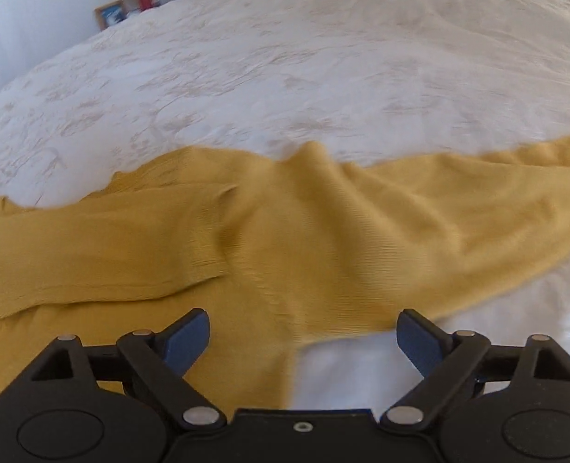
Hey, which is nearer the camera, point (190,87) or point (304,349)? Point (304,349)
Measure how much further back point (280,84) is relative to point (280,301). Approx. 0.192m
I need the depth offset of point (493,69) relative to point (50,239), please. Approx. 0.137m
Estimate the real-world distance between point (493,69) and point (92,100). Approx. 0.534m
